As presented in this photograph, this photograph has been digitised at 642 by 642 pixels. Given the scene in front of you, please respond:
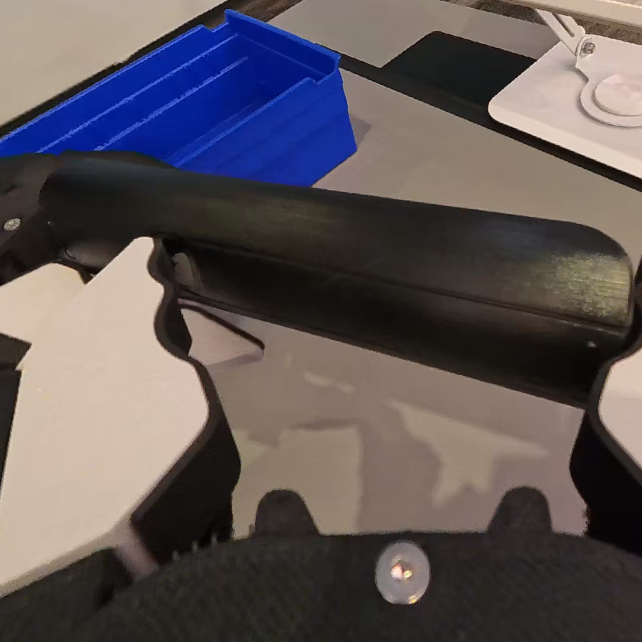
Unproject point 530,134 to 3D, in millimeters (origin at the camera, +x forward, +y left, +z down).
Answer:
(389, -194, -172)

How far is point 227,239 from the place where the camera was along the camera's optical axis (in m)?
0.13

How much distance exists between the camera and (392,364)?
1.086 feet

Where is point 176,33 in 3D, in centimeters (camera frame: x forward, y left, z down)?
(260.7, 79.1, -162.0)

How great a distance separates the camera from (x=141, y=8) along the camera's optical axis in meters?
2.46

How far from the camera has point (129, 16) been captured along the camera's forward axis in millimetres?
2454

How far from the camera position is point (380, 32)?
56.9 cm

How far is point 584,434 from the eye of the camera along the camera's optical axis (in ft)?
0.23

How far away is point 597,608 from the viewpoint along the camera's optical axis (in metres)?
0.05

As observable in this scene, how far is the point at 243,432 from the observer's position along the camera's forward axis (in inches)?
13.75

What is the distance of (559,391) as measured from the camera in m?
0.10

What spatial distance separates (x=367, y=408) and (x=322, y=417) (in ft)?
0.10

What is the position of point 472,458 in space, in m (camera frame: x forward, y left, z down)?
(0.282, -0.091, 0.078)
